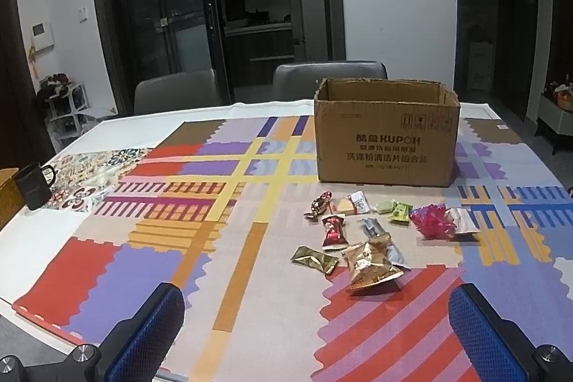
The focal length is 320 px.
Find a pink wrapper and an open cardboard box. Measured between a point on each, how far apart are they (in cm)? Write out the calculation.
Pink wrapper: at (433, 219), depth ~ 41.8 cm
Open cardboard box: at (386, 132), depth ~ 48.9 cm
Gap in the image plane ~ 14.1 cm
Depth gap = 48.9 - 41.8 = 7.1 cm
Distance = sqrt(gap in the image plane**2 + depth gap**2) = sqrt(14.1**2 + 7.1**2) = 15.8 cm
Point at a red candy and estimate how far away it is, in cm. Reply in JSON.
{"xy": [333, 231], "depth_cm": 43.4}
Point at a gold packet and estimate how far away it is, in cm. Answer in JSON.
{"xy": [370, 266], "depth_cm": 35.6}
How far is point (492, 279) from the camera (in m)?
0.357
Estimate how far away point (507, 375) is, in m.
0.065
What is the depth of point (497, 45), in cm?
300.2
